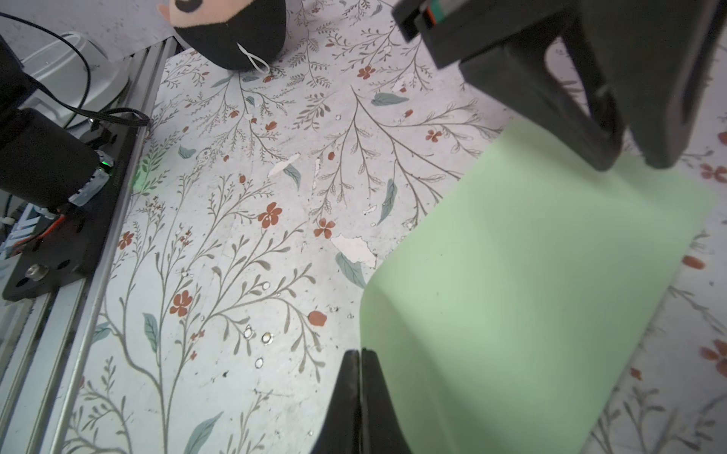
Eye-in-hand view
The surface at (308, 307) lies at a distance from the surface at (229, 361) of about 0.050 metres.
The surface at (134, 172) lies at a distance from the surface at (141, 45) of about 0.313 metres.
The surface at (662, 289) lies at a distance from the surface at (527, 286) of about 0.053 metres.
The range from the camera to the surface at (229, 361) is 0.140 metres.
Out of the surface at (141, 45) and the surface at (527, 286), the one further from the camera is the surface at (141, 45).
